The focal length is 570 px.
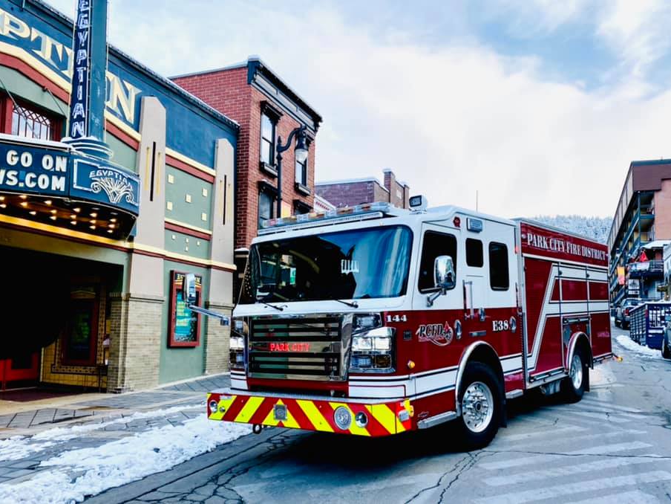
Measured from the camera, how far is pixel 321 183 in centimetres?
3499

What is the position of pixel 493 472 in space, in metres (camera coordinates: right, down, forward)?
(1.57, 2.18, 5.68)

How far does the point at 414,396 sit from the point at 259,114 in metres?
14.0

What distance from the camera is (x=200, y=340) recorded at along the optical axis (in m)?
15.0

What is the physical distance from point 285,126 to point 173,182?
6574mm

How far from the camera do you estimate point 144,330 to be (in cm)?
1268

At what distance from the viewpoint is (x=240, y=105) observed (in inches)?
684

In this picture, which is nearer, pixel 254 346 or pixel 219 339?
pixel 254 346

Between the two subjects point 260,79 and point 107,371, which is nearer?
point 107,371

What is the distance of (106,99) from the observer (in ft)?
38.8

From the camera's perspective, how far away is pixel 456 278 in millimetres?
6454

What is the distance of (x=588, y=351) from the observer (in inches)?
396

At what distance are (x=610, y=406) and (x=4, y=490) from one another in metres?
8.66

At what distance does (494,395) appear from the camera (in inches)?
269

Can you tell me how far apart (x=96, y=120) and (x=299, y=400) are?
6.78 meters

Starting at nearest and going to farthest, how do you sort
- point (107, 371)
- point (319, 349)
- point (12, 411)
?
point (319, 349)
point (12, 411)
point (107, 371)

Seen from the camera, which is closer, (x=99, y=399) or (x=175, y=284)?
(x=99, y=399)

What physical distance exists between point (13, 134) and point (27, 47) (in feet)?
5.09

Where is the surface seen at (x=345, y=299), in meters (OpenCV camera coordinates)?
(0.10, 0.48, 5.75)

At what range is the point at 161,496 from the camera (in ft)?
17.3

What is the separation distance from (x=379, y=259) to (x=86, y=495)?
3552 millimetres

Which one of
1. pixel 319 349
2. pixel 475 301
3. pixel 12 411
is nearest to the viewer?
pixel 319 349

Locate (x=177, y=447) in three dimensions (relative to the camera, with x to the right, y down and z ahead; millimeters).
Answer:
(-1912, 2370, 6909)
